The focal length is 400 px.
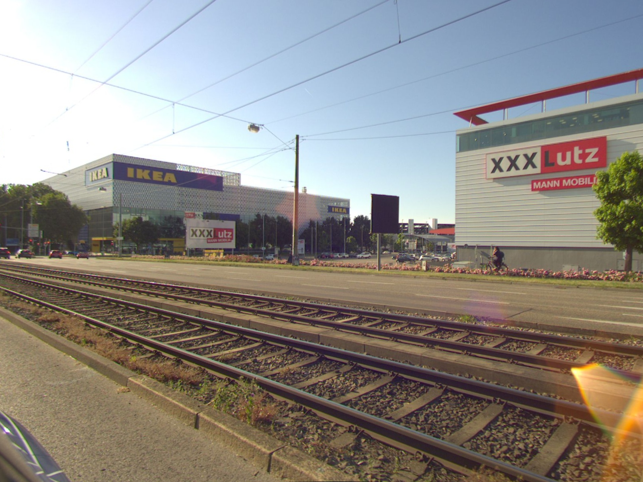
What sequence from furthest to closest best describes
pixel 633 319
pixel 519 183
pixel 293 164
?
pixel 519 183 > pixel 293 164 > pixel 633 319

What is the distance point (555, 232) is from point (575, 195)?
605 centimetres

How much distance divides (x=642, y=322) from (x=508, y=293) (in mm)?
5947

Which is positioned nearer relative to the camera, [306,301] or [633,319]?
[633,319]

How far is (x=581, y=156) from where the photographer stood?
58881 millimetres

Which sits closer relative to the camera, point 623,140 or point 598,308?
point 598,308

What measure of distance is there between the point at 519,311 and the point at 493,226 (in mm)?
64060

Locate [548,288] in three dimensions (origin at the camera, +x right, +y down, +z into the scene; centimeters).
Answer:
(1024, 209, 1763)

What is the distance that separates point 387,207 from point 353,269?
27.2 ft

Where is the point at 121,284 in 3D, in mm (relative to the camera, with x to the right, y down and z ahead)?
(-9141, 1951, 18846)

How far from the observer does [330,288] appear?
16.6 metres

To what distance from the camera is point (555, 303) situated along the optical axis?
11802 mm

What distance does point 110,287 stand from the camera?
1631 centimetres

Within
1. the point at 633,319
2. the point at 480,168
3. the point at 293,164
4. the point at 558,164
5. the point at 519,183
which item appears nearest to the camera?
the point at 633,319

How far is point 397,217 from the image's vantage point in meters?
28.9

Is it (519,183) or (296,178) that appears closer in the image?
(296,178)

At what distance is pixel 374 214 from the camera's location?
28.2 metres

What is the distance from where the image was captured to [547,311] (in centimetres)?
1030

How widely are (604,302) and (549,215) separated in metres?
57.6

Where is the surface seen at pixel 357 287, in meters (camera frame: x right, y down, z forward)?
(1.53, 1.93, 16.93)

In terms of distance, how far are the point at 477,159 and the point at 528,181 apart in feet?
33.0

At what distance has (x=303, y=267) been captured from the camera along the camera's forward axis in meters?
35.8

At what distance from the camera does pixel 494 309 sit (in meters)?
10.6
